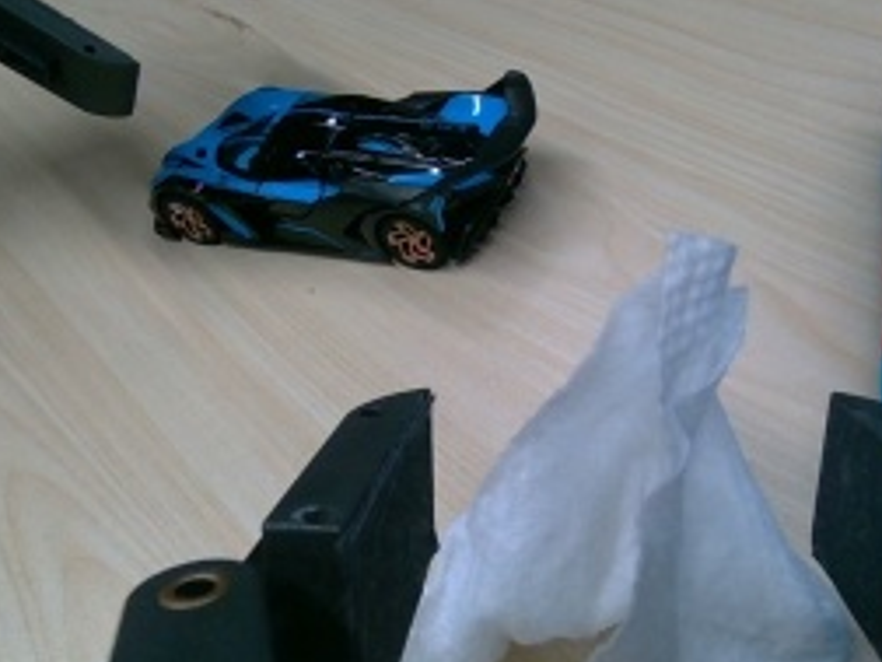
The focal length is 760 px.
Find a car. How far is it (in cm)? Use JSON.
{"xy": [355, 176], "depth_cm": 24.4}
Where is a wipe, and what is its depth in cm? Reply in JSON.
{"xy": [617, 534], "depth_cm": 12.2}
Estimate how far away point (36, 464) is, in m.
0.220
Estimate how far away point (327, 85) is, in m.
0.343
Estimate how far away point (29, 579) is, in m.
0.194
